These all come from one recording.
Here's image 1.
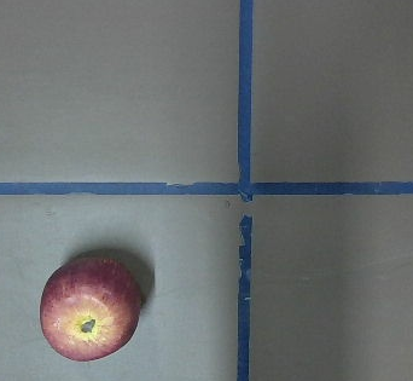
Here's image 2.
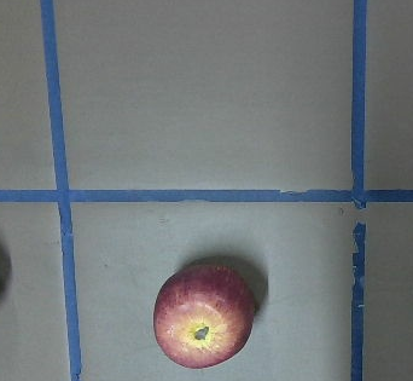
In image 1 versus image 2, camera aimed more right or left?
right
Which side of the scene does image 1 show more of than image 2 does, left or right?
right
